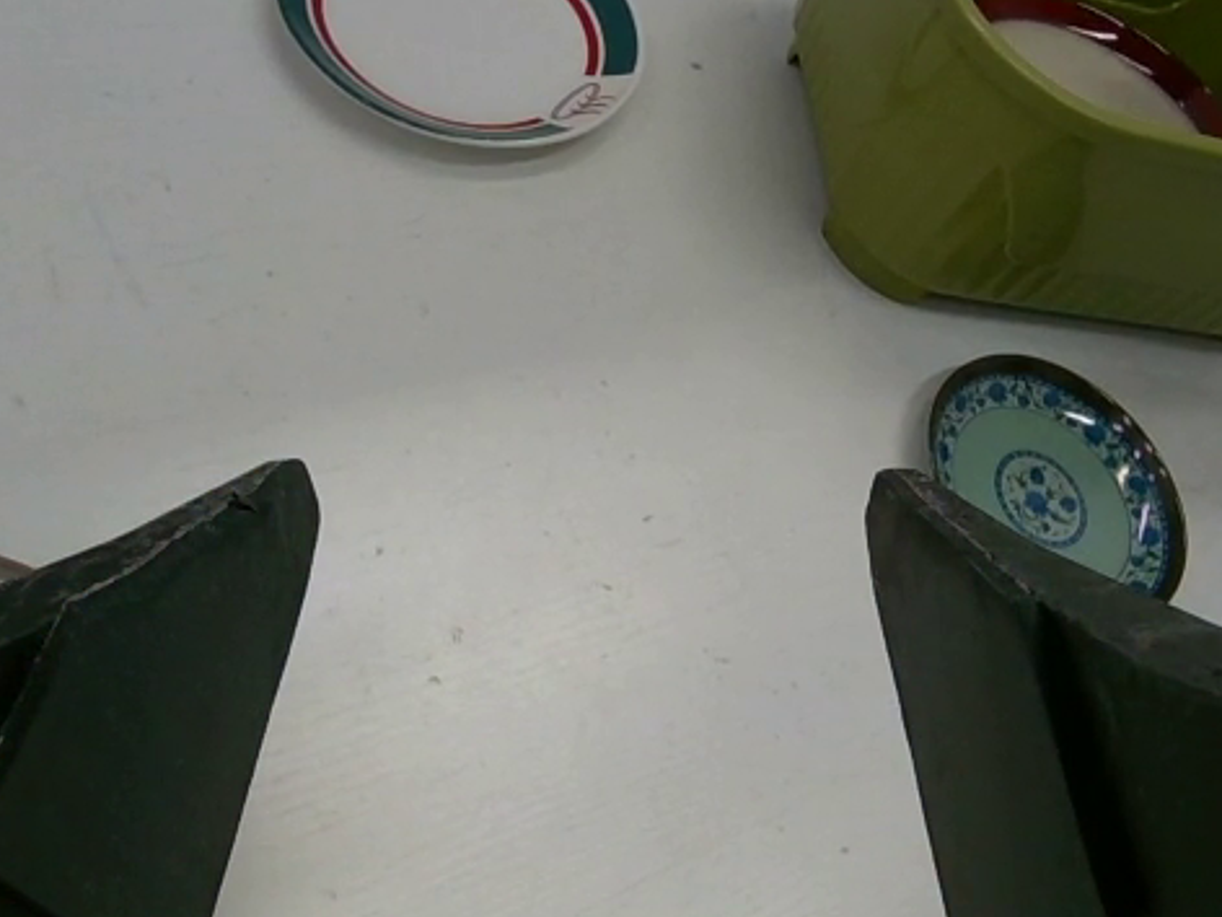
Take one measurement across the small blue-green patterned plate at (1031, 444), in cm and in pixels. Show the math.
Actual size: about 14.3 cm
Edge pixels: (938, 398), (1183, 521)
Apparent size = sqrt((1183 - 938)^2 + (521 - 398)^2) = 274 px
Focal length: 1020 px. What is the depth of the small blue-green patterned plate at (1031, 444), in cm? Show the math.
Distance = focal length * actual size / apparent size = 1020 * 14.3 / 274 = 53.2 cm
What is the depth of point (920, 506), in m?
0.125
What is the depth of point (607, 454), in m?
0.454
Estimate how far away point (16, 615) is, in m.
0.089
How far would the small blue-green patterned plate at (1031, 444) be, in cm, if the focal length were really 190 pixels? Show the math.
Distance = focal length * actual size / apparent size = 190 * 14.3 / 274 = 9.9 cm
